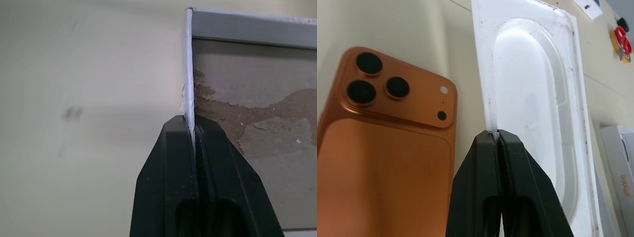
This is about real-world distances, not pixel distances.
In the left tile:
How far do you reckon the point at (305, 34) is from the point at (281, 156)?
6 centimetres
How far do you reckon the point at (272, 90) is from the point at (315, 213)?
6 centimetres
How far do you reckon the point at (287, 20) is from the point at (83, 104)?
10 centimetres
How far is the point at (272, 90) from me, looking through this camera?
11 centimetres
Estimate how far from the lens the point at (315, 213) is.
10 centimetres
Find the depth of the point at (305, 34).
11 centimetres
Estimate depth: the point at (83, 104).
12 centimetres
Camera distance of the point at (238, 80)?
11 centimetres
